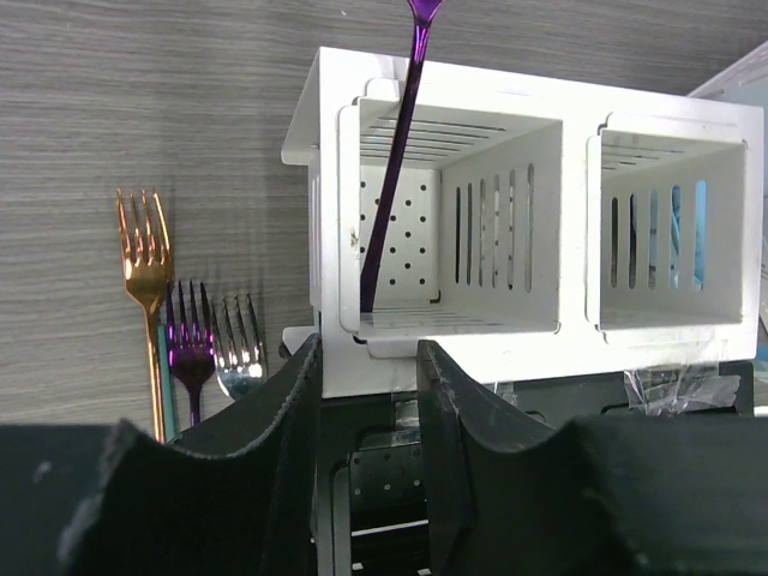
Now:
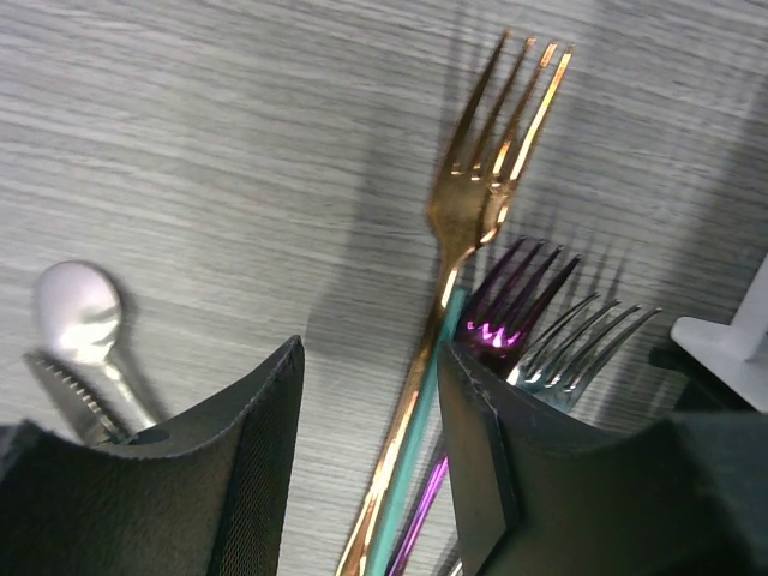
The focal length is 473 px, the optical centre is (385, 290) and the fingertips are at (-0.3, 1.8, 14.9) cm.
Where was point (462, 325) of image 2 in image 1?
[171, 349]
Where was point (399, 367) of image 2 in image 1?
[144, 389]
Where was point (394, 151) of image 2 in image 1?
[94, 262]
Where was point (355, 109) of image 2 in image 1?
[64, 246]
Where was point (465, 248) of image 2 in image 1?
[154, 302]
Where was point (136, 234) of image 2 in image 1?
out of view
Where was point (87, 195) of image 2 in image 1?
out of view
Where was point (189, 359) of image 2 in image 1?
out of view
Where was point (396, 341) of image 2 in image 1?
[137, 372]
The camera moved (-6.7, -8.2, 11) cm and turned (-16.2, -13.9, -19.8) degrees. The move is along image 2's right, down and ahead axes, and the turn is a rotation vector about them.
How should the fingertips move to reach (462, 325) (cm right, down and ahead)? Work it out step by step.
Match in image 1: (171, 349)
Lens distortion: small
With the camera's turn undone = (171, 349) rotated by (16.2, 13.9, 19.8) degrees = (309, 163)
Parallax in y = 163 - 325 = -162 px
Pixels from centre = 163 - 290 = -127 px
Depth = (focal length * move down - pixels from centre * move ahead) / parallax = (473 * (-8.2) - (-127) * 11) / (-162) = (-3878.6 - (-1397)) / (-162) = -2481.6 / (-162) = 15.3 cm
Right of the camera = (x - centre x) * depth / focal length = (462 - 385) * 15.3 / 473 = 2.5 cm
Down from the camera = (y - centre y) * depth / focal length = (325 - 290) * 15.3 / 473 = 1.1 cm
From the fingertips = (right, down, depth) - fingertips = (2.5, 1.1, 15.3) - (-0.3, 1.8, 14.9) = (2.8, -0.7, 0.4) cm
Would the fingertips close on that exact spot? maybe
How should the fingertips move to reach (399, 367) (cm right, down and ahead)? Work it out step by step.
Match in image 1: (144, 389)
Lens distortion: small
With the camera's turn undone = (144, 389) rotated by (16.2, 13.9, 19.8) degrees = (278, 192)
Parallax in y = 192 - 367 = -175 px
Pixels from centre = 192 - 290 = -98 px
Depth = (focal length * move down - pixels from centre * move ahead) / parallax = (473 * (-8.2) - (-98) * 11) / (-175) = (-3878.6 - (-1078)) / (-175) = -2800.6 / (-175) = 16.0 cm
Right of the camera = (x - centre x) * depth / focal length = (399 - 385) * 16.0 / 473 = 0.5 cm
Down from the camera = (y - centre y) * depth / focal length = (367 - 290) * 16.0 / 473 = 2.6 cm
From the fingertips = (right, down, depth) - fingertips = (0.5, 2.6, 16.0) - (-0.3, 1.8, 14.9) = (0.8, 0.8, 1.1) cm
Would the fingertips close on that exact spot? maybe
